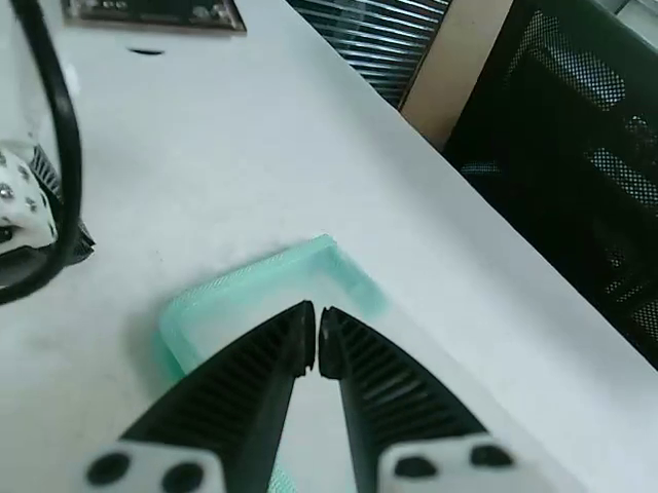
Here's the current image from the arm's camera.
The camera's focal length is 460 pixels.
How much distance separates the camera from the point at (327,137)? -> I'd say 41.9 centimetres.
what is distance of the point at (216,241) to the camera -> About 26.1 centimetres from the camera.
Looking at this photo, what's the depth of the point at (267,78)? -> 44.4 centimetres or so.
What's the distance to the point at (326,405) from the camera position? -> 22.2 centimetres from the camera.
In terms of distance to the camera, which is greater: the point at (331,336) or the point at (291,112)? -> The point at (291,112) sits farther back.
What's the depth of the point at (211,148) in this frame? -> Roughly 32.1 centimetres from the viewpoint.
